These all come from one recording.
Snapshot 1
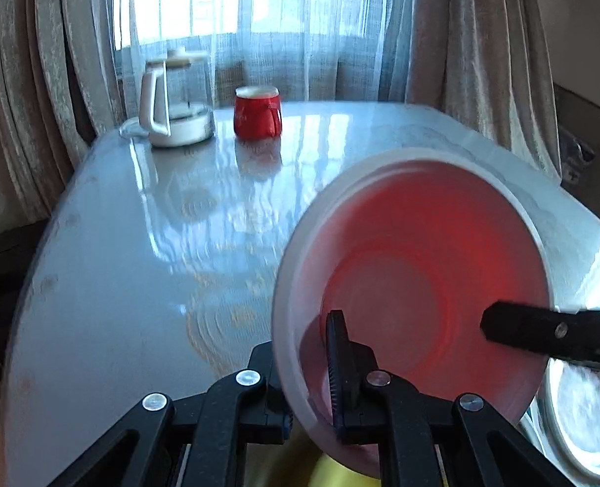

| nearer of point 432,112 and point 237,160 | point 237,160 |
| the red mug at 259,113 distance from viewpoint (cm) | 48.8 |
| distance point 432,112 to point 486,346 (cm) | 88.8 |
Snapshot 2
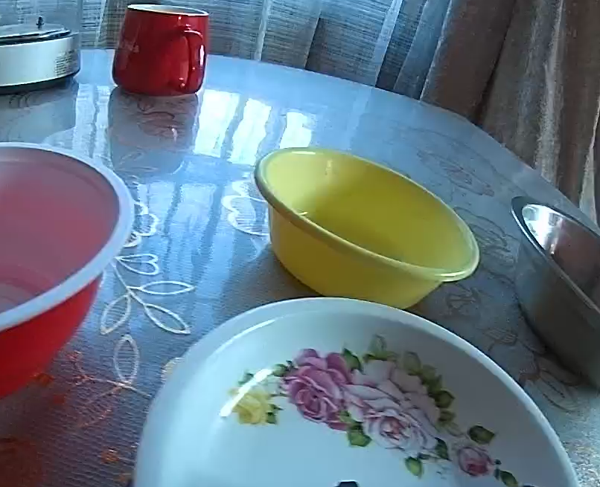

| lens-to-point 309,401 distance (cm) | 14.7 |
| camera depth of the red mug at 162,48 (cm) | 37.9 |
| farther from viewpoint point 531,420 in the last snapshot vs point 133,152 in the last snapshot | point 133,152 in the last snapshot |
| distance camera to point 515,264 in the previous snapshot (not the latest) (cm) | 10.7 |
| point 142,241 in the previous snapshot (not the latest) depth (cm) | 31.0 |
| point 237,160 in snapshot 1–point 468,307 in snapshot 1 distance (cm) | 41.6 |
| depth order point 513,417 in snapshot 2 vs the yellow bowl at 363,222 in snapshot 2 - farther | yellow bowl at 363,222 in snapshot 2 |
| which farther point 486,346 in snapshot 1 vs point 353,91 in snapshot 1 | point 353,91 in snapshot 1 |
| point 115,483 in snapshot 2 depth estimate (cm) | 11.2 |
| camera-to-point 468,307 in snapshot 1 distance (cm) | 12.5 |
